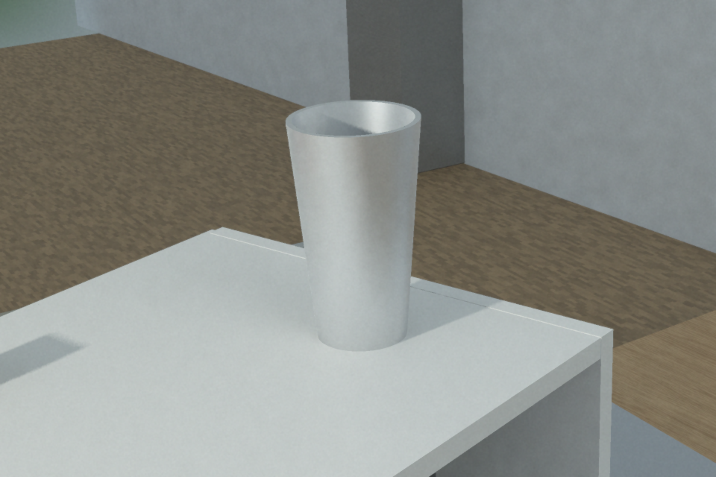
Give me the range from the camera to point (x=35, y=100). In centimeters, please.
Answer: 480
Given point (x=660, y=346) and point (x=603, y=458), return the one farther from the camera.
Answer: point (x=660, y=346)
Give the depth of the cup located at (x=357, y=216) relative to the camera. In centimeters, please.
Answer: 70
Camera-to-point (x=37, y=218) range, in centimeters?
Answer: 370
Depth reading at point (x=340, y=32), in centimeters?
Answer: 434
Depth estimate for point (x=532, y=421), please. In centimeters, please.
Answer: 78
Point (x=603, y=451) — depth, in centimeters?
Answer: 76
